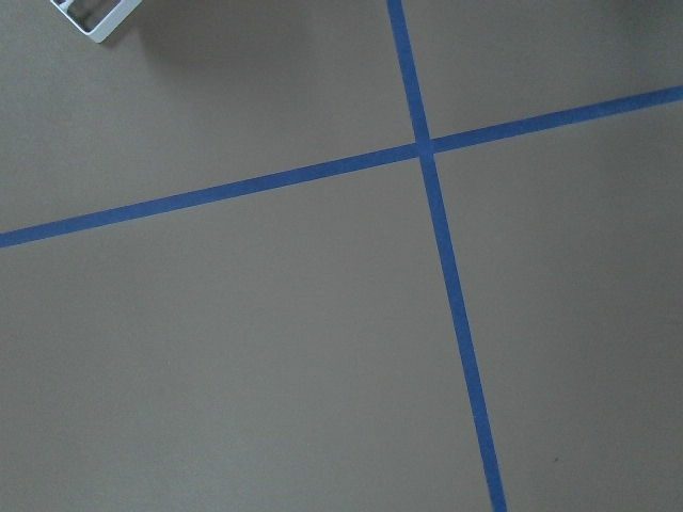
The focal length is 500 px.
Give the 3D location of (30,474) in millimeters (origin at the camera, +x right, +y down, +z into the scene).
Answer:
(-224, 155, 355)

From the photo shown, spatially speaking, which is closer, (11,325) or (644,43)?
(644,43)

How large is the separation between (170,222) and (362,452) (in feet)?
0.684

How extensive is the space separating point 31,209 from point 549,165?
35.9 cm

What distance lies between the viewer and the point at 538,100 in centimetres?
33.3

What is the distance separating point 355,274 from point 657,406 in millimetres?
225

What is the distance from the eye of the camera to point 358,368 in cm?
34.4

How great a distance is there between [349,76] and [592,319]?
234 millimetres

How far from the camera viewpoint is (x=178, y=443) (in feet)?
1.149

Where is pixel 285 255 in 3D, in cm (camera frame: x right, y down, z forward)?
(-3.9, -0.2, 34.3)

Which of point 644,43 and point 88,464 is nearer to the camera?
point 644,43

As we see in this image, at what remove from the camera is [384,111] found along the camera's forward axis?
0.337 meters

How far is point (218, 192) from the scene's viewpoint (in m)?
0.342

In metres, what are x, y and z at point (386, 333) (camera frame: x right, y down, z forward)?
(0.031, 0.051, 0.342)

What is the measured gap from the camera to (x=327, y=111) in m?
0.338

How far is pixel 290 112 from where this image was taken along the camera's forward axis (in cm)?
33.9

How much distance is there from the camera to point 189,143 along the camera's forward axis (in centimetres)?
34.2

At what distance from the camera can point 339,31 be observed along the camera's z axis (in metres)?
0.336

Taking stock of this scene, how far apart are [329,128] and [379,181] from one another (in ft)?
0.164

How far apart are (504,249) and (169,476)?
28.3cm
